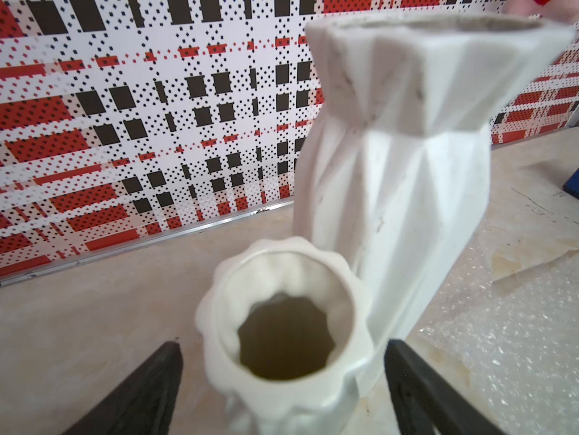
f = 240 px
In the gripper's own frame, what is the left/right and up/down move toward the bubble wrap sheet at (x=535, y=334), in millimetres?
248 millimetres right, 117 millimetres down
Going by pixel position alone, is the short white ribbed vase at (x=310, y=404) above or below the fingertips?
below
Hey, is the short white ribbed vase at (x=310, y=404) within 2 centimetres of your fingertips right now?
no
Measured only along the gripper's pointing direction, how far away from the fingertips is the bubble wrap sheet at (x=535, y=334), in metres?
0.100 metres
